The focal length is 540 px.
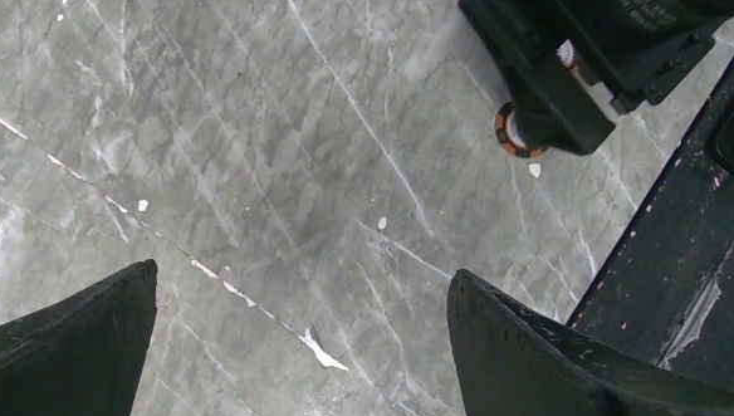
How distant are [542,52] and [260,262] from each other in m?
0.188

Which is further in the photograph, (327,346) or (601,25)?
(327,346)

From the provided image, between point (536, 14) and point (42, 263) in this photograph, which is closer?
point (536, 14)

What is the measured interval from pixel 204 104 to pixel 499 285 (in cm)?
21.3

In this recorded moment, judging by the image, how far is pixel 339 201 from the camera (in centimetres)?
33.1

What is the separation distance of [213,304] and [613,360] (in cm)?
25.9

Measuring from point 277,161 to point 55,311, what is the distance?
0.751 feet

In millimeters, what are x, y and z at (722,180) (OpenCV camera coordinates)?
(239, -19, 384)

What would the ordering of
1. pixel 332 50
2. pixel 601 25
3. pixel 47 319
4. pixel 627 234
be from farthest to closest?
pixel 627 234
pixel 332 50
pixel 601 25
pixel 47 319

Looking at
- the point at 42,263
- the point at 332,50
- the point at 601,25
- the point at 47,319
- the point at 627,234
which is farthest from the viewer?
the point at 627,234

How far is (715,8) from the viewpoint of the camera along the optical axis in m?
0.214

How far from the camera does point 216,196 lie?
0.316m

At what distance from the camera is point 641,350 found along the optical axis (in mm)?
363

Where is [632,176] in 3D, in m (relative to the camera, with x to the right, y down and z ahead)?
(0.174, -0.021, 0.372)

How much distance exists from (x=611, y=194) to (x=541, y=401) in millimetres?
312

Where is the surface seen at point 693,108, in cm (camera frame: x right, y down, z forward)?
(22.0, -6.7, 38.6)

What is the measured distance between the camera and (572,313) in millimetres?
357

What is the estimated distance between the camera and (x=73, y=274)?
29.6 cm

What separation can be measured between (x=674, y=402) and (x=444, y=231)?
28.0 cm

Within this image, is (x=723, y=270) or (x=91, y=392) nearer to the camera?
(x=91, y=392)

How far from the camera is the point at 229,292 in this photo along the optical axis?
1.028 ft

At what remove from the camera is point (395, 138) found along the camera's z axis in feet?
1.120

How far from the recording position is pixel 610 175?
1.211 ft
